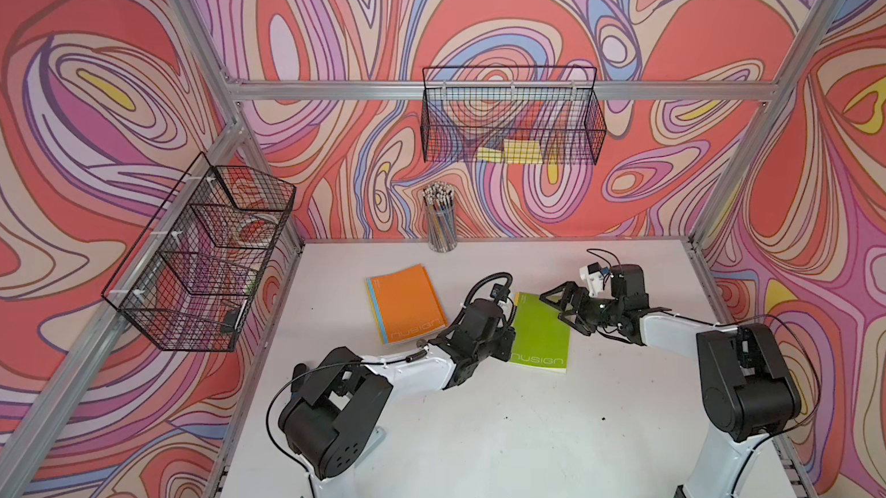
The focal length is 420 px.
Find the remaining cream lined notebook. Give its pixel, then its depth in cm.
(405, 303), 105.5 cm
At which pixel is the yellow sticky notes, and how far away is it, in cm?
(524, 153), 84.1 cm
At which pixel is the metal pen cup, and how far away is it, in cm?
(441, 209), 108.9 cm
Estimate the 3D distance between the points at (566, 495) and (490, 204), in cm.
74.3
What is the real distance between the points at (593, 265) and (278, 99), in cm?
79.5
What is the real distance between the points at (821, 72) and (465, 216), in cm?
83.8
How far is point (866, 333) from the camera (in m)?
0.725
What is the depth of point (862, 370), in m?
0.729
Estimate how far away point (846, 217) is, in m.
0.758
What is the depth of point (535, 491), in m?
0.811
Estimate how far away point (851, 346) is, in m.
0.747
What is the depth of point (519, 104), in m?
0.957
